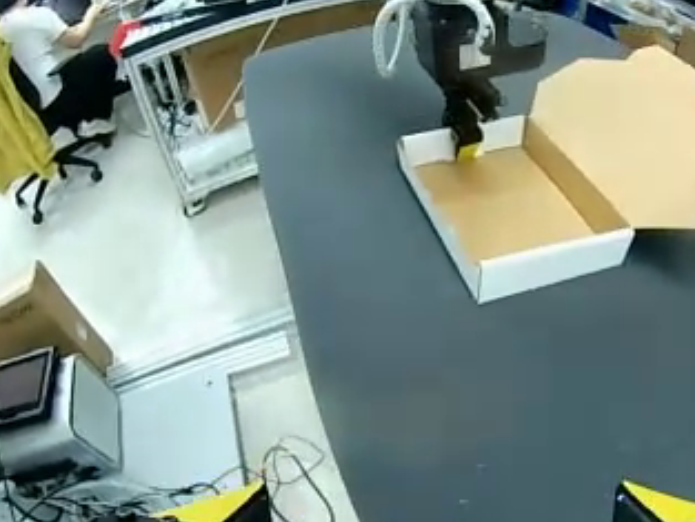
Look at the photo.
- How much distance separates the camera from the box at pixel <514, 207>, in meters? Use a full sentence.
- Measured from the camera, the box at pixel <514, 207> is 0.422 meters away.
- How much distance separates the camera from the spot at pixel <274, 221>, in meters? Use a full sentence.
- Measured from the camera, the spot at pixel <274, 221> is 0.456 meters away.
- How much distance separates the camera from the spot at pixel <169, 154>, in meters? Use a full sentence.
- Measured from the camera, the spot at pixel <169, 154> is 1.579 meters away.
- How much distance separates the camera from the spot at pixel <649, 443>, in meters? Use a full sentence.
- Measured from the camera, the spot at pixel <649, 443> is 0.243 meters away.
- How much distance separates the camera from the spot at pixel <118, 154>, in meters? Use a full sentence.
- Measured from the camera, the spot at pixel <118, 154> is 2.340 meters away.
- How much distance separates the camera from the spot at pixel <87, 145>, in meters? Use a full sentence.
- Measured from the camera, the spot at pixel <87, 145> is 2.493 meters away.
